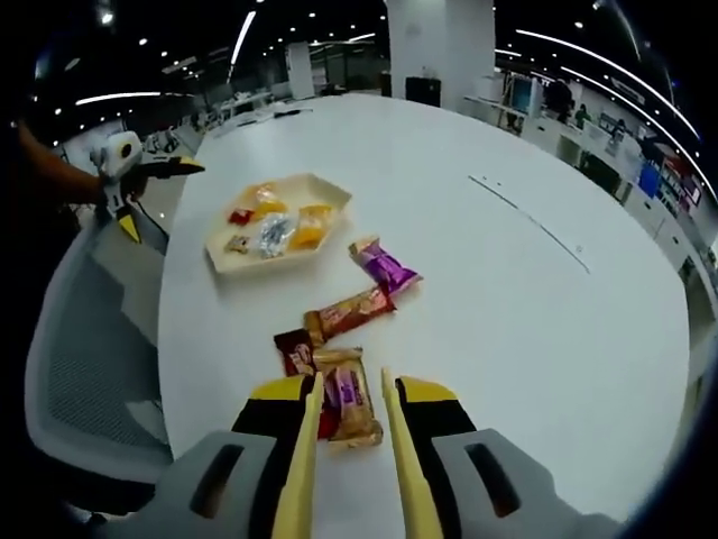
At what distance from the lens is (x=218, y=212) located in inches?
15.07

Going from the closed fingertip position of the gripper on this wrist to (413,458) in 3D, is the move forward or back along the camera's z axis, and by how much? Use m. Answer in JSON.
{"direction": "back", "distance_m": 0.075}

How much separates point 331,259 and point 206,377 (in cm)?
19.2

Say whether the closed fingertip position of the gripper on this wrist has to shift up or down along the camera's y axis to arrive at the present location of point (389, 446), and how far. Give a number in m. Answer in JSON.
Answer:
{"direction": "down", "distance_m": 0.075}

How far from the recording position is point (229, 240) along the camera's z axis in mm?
308

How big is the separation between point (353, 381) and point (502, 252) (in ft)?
0.807

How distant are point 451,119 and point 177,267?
1.049 metres

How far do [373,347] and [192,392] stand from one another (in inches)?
7.37

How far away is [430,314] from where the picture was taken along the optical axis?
219 mm

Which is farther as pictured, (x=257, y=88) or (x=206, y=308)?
(x=257, y=88)

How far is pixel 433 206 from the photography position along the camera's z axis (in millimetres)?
340

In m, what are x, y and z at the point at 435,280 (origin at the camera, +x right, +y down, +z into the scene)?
(0.088, 0.006, 0.247)

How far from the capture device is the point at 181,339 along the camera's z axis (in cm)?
21.3

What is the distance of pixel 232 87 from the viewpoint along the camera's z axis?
392.6cm

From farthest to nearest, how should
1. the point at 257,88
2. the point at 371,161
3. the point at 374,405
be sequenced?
the point at 257,88 → the point at 371,161 → the point at 374,405

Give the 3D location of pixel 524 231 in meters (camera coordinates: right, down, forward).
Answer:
(0.262, -0.065, 0.294)

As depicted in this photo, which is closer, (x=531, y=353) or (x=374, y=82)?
(x=531, y=353)

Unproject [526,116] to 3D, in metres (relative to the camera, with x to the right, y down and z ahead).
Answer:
(1.546, -1.423, 1.343)

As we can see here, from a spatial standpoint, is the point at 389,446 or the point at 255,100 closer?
the point at 389,446

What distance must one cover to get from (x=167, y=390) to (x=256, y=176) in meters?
0.451

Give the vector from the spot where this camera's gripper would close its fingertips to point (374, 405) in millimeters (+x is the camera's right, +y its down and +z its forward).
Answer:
(4, 49, 40)

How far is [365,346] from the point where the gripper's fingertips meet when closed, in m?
0.077

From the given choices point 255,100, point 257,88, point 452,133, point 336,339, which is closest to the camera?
point 336,339

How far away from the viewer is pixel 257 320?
228 millimetres

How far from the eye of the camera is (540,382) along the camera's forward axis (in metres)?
0.156

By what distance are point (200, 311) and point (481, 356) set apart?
307 millimetres

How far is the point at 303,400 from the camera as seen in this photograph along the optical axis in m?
0.079
